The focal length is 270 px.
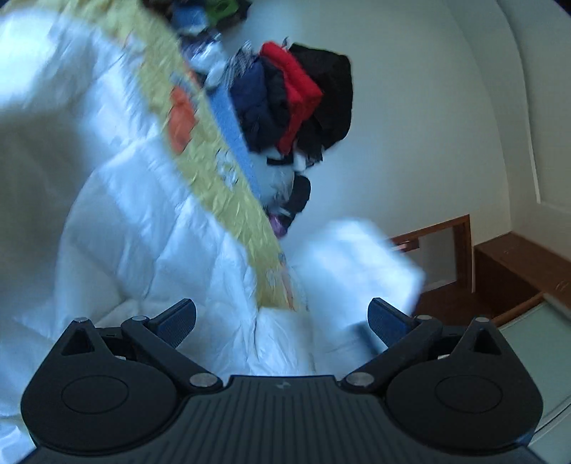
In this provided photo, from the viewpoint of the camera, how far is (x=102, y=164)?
6.37 inches

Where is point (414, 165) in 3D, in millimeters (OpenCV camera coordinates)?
(1105, -610, 2013)

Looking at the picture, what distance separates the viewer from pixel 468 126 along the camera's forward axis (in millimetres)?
1858

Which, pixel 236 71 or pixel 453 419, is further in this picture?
pixel 236 71

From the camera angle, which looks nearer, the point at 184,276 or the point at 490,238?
the point at 184,276

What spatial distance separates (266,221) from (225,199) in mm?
280

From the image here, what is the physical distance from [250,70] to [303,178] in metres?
1.020

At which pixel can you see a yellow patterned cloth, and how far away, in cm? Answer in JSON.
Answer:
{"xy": [213, 167], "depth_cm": 47.6}

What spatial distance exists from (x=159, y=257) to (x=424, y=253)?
103.30 inches

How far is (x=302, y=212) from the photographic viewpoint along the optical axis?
224.2 cm

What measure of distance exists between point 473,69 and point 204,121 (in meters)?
2.704

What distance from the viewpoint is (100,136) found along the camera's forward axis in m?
0.158

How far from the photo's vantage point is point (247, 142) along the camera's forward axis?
1462 mm

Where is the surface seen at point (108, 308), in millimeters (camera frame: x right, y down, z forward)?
(-118, 48, 148)

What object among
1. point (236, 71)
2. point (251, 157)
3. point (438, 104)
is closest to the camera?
point (236, 71)

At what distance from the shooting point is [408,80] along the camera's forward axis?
1838mm

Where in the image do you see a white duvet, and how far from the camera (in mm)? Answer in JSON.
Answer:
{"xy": [142, 220], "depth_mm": 202}

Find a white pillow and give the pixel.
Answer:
(360,263)

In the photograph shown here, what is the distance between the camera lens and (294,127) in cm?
150.1

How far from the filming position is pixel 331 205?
2181 millimetres
